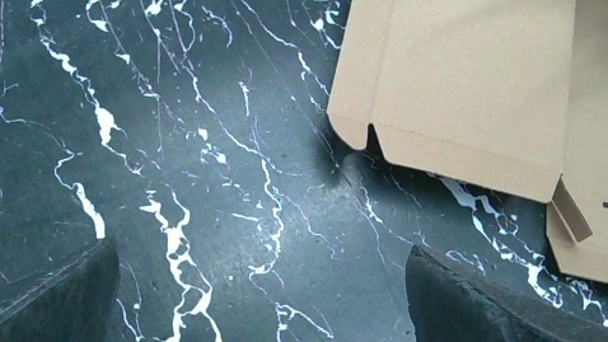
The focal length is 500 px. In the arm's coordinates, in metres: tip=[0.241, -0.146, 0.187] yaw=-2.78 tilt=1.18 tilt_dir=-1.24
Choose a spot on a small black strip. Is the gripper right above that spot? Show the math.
Small black strip: at (607, 205)
Spot straight below the gripper: (241, 307)
Offset right in the picture ≈ 0.256 m
Offset up in the picture ≈ 0.073 m
Picture right, in the arm's axes = (cos(yaw), sin(yaw)) = (cos(-2.78), sin(-2.78)) = (-0.935, -0.354)
Picture up, in the arm's axes = (-sin(yaw), cos(yaw)) = (0.354, -0.935)
Move = offset right × picture right + offset up × picture up = 0.256 × (-0.935, -0.354) + 0.073 × (0.354, -0.935) = (-0.214, -0.159) m
Target = tip + move = (0.241, -0.146) + (-0.214, -0.159) = (0.027, -0.305) m
Length of the move = √((-0.214)² + (-0.159)²) = 0.267 m
Lined up (within 0.02 m)? 0.267 ≥ 0.02, so no
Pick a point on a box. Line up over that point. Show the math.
Box: at (510, 62)
Spot straight below the gripper: (241, 307)
Offset right in the picture ≈ 0.180 m
Offset up in the picture ≈ 0.164 m
Picture right, in the arm's axes = (cos(yaw), sin(yaw)) = (cos(-2.78), sin(-2.78)) = (-0.935, -0.354)
Picture up, in the arm's axes = (-sin(yaw), cos(yaw)) = (0.354, -0.935)
Move = offset right × picture right + offset up × picture up = 0.180 × (-0.935, -0.354) + 0.164 × (0.354, -0.935) = (-0.110, -0.217) m
Target = tip + move = (0.241, -0.146) + (-0.110, -0.217) = (0.131, -0.363) m
Length of the move = √((-0.110)² + (-0.217)²) = 0.243 m
Lined up already (within 0.02 m)? 0.243 ≥ 0.02, so no
